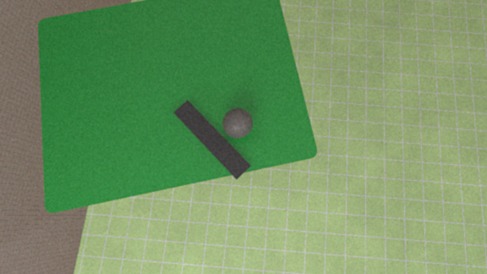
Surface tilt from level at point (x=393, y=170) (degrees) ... 0°
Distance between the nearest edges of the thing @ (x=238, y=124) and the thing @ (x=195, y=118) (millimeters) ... 10 mm
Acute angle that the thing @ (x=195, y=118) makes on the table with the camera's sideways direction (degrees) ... 47°
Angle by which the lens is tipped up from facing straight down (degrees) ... 13°
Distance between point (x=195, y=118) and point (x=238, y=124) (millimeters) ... 78 mm
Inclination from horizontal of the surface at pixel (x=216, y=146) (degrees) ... 0°
